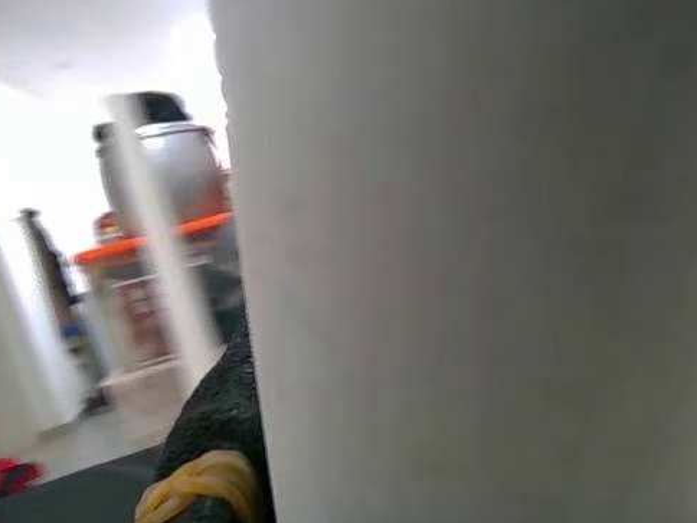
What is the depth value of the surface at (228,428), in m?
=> 0.078
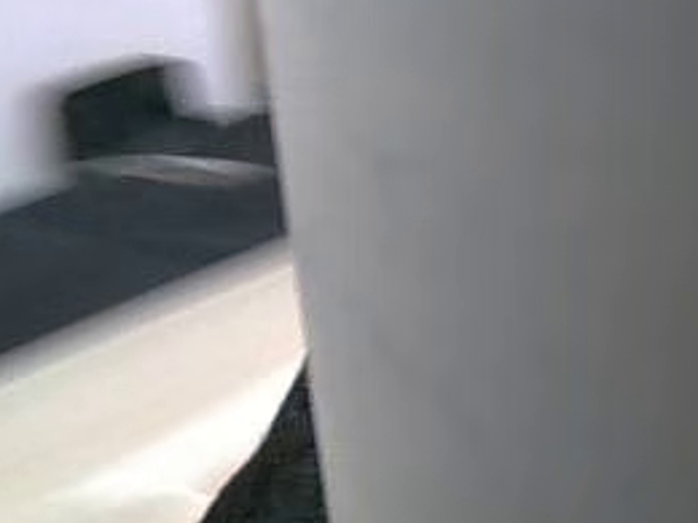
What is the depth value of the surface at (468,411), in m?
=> 0.057
